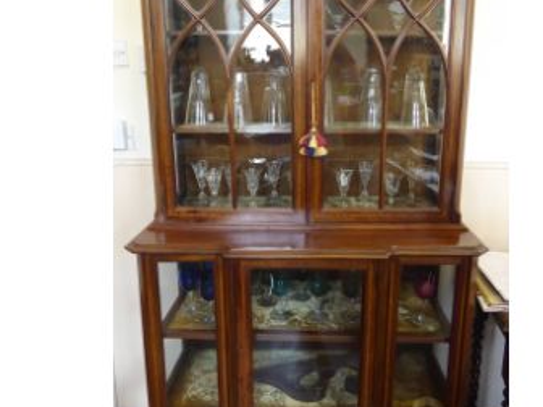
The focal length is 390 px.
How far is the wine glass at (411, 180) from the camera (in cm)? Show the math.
Endpoints: (410, 161), (412, 204)
Actual span ≈ 12.9 cm
Span in the image = √((412 − 410)² + (204 − 161)²) = 43 px
Distance from the camera = focal length × actual span ÷ span in the image = 390 × 12.9 ÷ 43 = 117.0 cm
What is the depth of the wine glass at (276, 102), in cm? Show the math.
Endpoints: (274, 72), (274, 126)
Actual span ≈ 15.7 cm
Span in the image = 126 − 72 = 54 px
Distance from the camera = focal length × actual span ÷ span in the image = 390 × 15.7 ÷ 54 = 113.4 cm
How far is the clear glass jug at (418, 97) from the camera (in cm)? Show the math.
Endpoints: (417, 66), (414, 128)
Actual span ≈ 18.0 cm
Span in the image = √((417 − 414)² + (128 − 66)²) = 62 px
Distance from the camera = focal length × actual span ÷ span in the image = 390 × 18.0 ÷ 62 = 113.2 cm
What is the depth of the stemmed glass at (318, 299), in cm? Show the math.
Endpoints: (318, 271), (322, 320)
Actual span ≈ 14.3 cm
Span in the image = √((322 − 318)² + (320 − 271)²) = 49 px
Distance from the camera = focal length × actual span ÷ span in the image = 390 × 14.3 ÷ 49 = 113.8 cm
